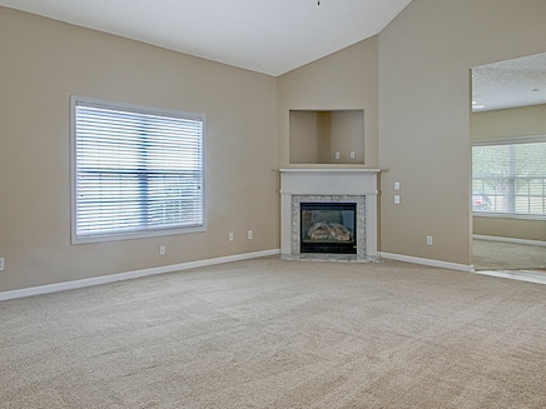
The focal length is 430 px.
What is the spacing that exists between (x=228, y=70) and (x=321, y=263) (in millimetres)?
3271

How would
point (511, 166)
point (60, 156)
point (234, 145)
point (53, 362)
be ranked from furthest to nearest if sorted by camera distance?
point (511, 166) > point (234, 145) > point (60, 156) > point (53, 362)

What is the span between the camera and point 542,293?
495 centimetres

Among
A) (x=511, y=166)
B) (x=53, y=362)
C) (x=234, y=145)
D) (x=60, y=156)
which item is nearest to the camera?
(x=53, y=362)

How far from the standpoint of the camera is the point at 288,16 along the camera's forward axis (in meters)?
5.58

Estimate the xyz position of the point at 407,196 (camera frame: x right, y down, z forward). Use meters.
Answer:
(2.03, -0.12, 6.69)

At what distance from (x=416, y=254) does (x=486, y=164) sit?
4042mm

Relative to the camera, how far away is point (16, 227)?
172 inches

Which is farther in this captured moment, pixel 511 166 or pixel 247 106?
pixel 511 166

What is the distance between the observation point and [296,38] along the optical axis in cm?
619

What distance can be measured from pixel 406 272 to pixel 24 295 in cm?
468

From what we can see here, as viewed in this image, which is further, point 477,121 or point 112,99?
point 477,121

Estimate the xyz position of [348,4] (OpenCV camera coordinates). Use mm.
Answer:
(1006, -2688, 5733)

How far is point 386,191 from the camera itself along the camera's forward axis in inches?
275

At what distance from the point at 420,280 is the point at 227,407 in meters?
3.72

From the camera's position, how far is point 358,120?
298 inches

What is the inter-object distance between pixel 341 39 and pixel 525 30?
2439 millimetres

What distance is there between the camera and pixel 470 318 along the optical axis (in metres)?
3.99

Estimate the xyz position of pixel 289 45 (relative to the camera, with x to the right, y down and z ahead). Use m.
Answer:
(0.24, -2.38, 6.35)

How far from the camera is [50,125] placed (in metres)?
4.60

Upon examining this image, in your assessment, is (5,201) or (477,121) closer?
(5,201)

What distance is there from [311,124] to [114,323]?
5335 mm

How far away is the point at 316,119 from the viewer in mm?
7971
